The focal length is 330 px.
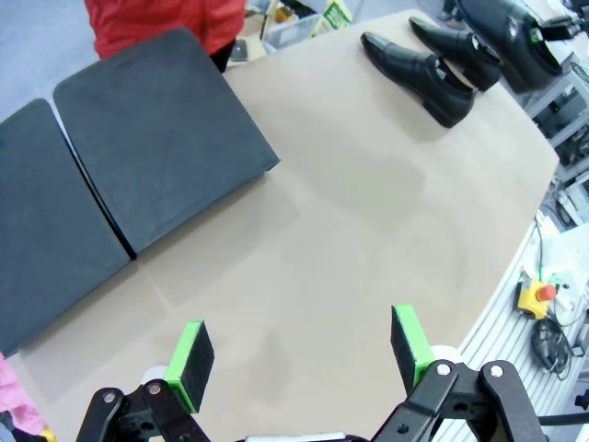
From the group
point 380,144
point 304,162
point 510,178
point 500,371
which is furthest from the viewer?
point 510,178

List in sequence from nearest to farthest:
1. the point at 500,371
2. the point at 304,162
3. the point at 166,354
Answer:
the point at 500,371 → the point at 166,354 → the point at 304,162

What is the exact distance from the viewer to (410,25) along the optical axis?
2.414ft

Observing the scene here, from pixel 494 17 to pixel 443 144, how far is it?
10.82 inches

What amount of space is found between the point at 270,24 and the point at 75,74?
5.348 ft

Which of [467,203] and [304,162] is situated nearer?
[304,162]

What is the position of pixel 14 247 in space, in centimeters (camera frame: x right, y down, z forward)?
(-32.3, 2.4, 28.4)

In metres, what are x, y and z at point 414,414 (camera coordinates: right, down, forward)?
(0.031, 0.050, 0.075)

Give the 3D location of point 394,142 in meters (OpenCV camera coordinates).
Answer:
(0.173, -0.150, 0.566)

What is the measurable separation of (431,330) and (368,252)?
0.154 metres

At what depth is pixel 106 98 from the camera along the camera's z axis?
0.343 metres

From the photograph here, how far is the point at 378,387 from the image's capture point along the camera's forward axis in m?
0.414

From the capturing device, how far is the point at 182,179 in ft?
1.225

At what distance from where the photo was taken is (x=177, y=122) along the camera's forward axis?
0.378 meters

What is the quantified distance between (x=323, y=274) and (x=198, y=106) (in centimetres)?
27.7

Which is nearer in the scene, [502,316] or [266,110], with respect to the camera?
[266,110]

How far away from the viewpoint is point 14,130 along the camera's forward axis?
29.3 cm

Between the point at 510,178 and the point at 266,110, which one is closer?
the point at 266,110

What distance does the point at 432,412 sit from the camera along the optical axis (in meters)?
0.075

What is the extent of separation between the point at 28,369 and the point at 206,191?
1.138 feet

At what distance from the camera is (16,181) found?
291 millimetres

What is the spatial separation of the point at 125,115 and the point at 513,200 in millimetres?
715

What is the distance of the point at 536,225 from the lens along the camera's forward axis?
77.9 cm
